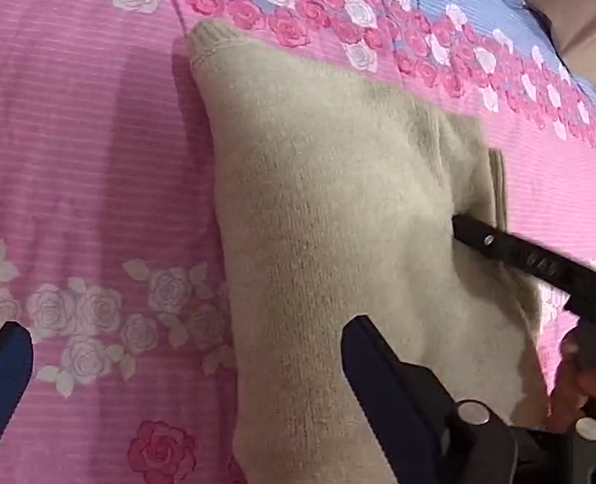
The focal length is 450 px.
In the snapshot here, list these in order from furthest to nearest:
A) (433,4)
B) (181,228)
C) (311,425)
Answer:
(433,4) > (181,228) > (311,425)

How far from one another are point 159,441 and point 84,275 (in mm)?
97

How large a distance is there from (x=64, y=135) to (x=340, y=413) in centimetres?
20.2

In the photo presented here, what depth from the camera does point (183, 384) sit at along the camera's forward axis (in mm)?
229

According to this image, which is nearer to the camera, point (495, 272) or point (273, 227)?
point (273, 227)

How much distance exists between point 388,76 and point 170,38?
19.5 centimetres

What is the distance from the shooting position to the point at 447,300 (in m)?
0.271

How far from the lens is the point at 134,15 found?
0.842 feet

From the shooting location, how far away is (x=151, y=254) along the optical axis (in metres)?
0.233

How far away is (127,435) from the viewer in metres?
0.208

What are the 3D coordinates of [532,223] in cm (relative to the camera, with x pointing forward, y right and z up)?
(42.0, 24.3, 1.2)

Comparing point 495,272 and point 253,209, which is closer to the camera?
point 253,209

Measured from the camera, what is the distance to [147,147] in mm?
244

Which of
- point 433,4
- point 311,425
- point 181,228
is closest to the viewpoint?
point 311,425

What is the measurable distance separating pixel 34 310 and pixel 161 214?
8.6 cm

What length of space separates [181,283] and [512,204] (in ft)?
1.081

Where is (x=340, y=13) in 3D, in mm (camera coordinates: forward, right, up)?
(365, 47, 197)

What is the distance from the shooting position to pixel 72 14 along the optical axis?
234mm

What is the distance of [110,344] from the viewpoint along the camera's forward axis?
8.40 inches

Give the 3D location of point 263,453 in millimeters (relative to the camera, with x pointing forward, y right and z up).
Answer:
(189, -11, -95)

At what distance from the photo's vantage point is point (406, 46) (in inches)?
15.76

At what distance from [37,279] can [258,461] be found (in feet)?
0.459

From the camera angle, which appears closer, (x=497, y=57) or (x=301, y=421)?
(x=301, y=421)
